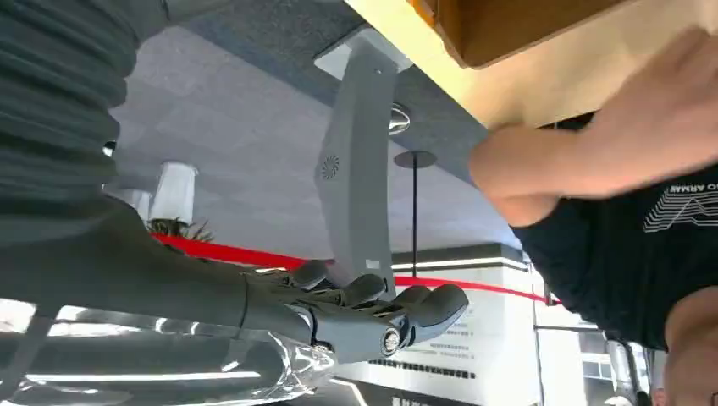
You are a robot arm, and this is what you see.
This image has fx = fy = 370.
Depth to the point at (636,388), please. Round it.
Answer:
approx. 1.52 metres
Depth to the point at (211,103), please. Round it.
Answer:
approx. 1.87 metres
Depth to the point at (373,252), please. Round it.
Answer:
approx. 1.23 metres
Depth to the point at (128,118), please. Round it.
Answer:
approx. 2.05 metres
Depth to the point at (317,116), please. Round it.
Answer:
approx. 1.99 metres
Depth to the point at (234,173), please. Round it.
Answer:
approx. 2.82 metres
